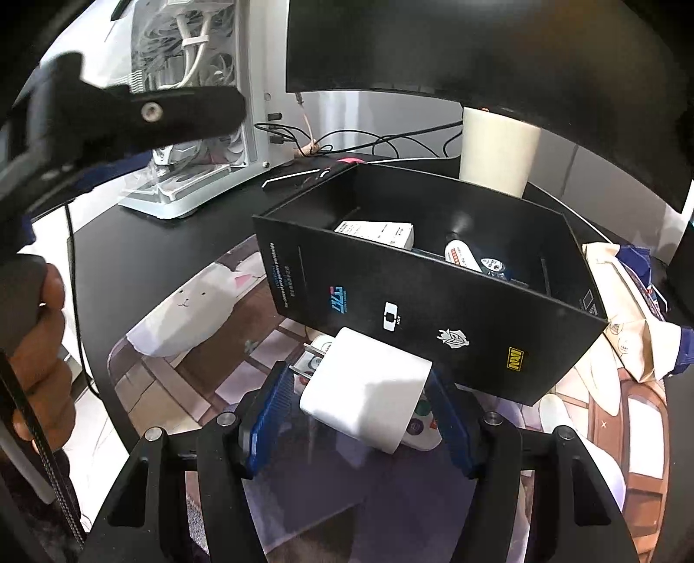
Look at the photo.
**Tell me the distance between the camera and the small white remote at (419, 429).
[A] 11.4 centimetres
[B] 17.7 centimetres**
[A]

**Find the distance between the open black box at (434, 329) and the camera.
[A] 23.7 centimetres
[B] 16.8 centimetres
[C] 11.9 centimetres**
[C]

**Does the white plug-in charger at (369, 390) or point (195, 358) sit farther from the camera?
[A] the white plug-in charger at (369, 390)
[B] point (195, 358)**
[B]

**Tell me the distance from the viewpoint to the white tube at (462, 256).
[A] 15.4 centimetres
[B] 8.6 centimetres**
[A]

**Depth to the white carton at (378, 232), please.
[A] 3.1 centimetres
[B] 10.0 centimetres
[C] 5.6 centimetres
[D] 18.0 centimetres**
[D]

